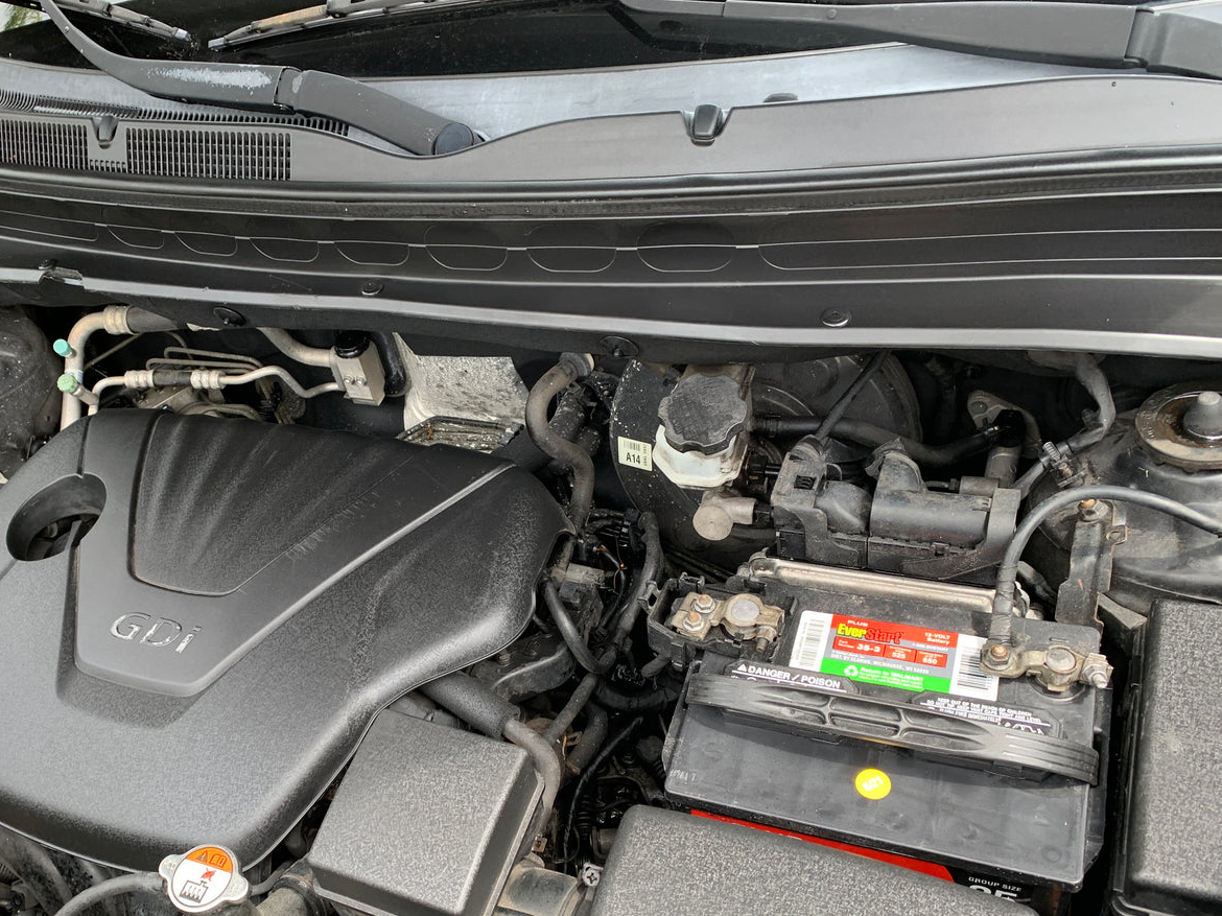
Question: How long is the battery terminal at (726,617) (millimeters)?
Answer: 66 mm

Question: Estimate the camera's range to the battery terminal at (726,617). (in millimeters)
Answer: 864 mm

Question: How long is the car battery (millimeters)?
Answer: 278 mm

